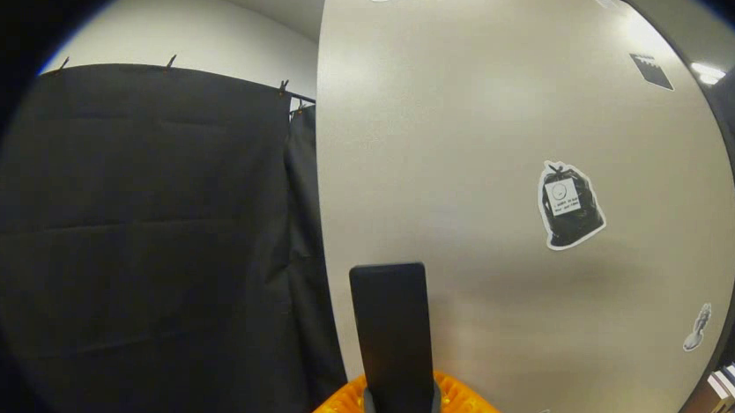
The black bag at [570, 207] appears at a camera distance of 124mm.
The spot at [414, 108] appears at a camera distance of 159mm.
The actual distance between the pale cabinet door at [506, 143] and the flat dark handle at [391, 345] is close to 131mm.
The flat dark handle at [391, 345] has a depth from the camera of 111mm.
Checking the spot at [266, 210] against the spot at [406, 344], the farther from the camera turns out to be the spot at [266, 210].
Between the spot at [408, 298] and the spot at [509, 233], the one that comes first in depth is the spot at [408, 298].
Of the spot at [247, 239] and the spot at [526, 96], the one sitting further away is the spot at [247, 239].
